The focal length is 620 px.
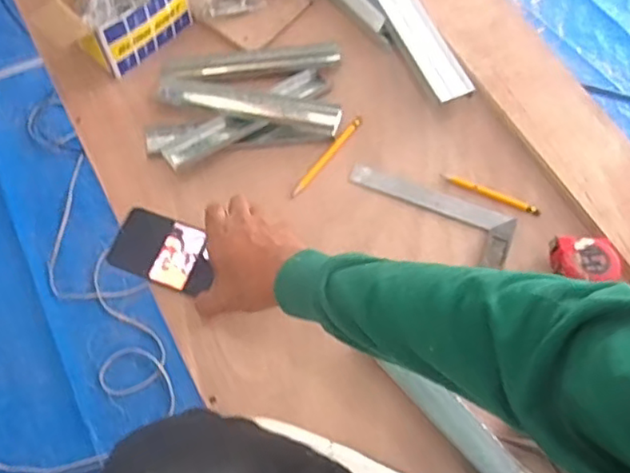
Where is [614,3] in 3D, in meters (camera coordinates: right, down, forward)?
(0.835, -0.650, 1.741)

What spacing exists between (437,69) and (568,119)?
0.170 m

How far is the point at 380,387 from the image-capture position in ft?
2.114

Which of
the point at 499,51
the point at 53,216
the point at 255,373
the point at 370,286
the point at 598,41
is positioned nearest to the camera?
the point at 370,286

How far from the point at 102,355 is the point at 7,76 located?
73.5cm

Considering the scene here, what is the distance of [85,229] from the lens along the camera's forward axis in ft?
4.603

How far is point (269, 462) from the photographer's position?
1.751 feet

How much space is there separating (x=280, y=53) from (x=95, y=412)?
85.3cm

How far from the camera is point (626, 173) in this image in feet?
2.366

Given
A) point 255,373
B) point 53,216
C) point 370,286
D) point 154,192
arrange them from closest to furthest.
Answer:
point 370,286 → point 255,373 → point 154,192 → point 53,216

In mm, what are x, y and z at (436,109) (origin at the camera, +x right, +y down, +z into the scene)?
(149, -157, 770)

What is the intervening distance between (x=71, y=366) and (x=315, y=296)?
966mm

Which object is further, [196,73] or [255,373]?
[196,73]

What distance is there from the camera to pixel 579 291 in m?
0.393

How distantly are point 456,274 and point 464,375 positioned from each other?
0.247ft

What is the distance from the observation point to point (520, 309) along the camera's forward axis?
0.400 metres

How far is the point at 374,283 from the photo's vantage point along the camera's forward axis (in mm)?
490

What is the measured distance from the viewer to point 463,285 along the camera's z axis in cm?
43.8

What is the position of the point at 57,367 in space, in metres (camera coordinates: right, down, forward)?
(-0.540, 0.274, 1.307)

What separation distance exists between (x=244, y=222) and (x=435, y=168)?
0.264m

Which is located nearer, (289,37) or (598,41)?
(289,37)

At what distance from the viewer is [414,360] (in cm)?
45.8

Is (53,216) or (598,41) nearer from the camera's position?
(53,216)
